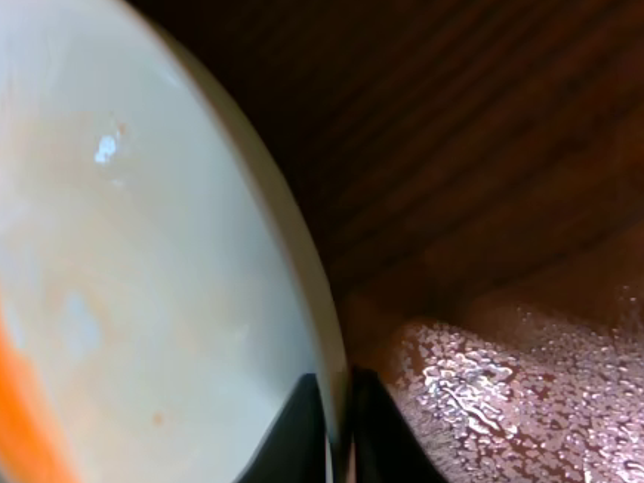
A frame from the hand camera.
depth at pixel (x=626, y=234) - 3.7 in.
depth at pixel (x=190, y=8) - 4.8 in.
depth at pixel (x=555, y=6) - 3.5 in.
